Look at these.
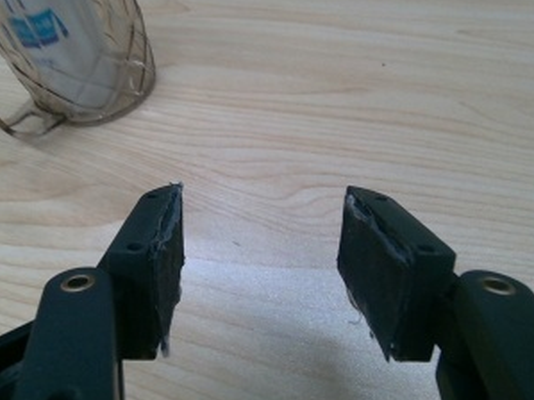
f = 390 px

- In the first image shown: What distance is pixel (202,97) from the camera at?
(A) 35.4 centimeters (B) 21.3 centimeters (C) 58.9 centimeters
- (B)
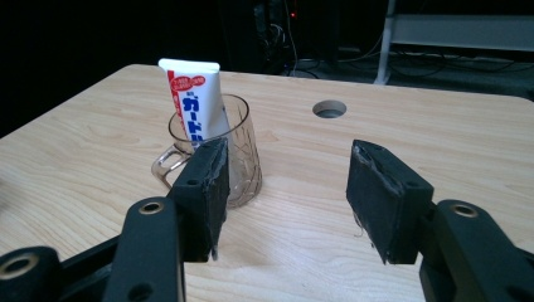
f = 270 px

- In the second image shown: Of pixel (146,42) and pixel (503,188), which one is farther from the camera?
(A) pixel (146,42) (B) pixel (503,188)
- (A)
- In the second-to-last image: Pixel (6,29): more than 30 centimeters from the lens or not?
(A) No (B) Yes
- (A)
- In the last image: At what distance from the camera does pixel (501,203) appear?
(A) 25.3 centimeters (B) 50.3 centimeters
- (A)
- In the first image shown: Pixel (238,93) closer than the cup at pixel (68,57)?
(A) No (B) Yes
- (A)
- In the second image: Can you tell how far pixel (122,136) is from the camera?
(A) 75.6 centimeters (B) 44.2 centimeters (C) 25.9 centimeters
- (B)
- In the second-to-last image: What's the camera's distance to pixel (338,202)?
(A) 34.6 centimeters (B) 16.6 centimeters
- (B)
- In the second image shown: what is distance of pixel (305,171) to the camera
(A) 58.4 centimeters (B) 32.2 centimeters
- (B)
